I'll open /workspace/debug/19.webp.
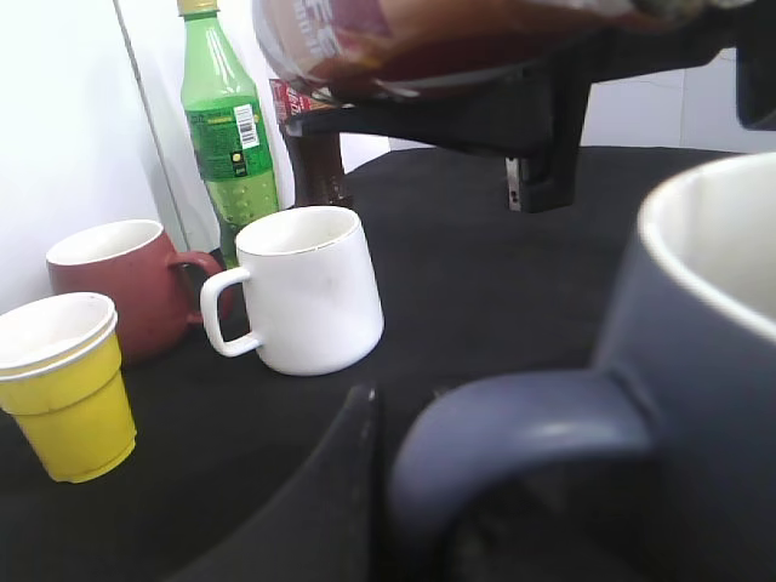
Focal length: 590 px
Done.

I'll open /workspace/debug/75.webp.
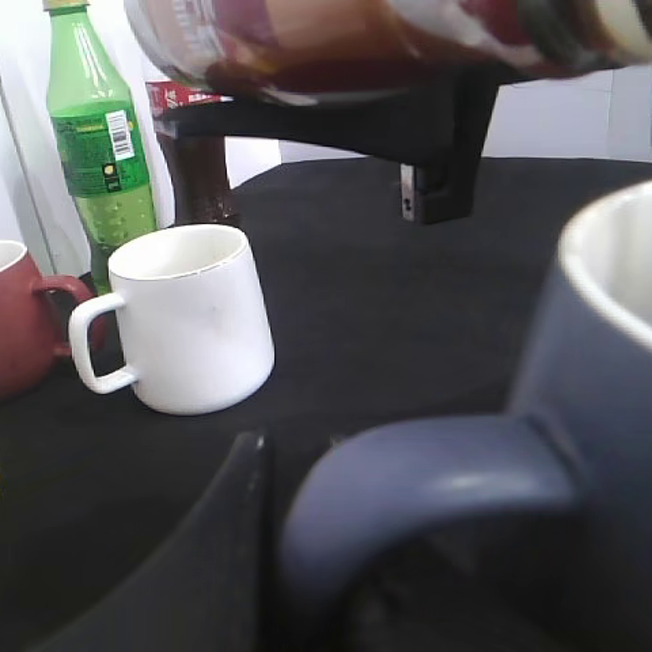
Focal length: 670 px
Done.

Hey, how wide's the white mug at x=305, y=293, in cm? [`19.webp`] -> 11.1 cm
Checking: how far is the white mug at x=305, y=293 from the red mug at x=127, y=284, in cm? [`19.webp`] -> 12.9 cm
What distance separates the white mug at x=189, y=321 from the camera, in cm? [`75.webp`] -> 36.2 cm
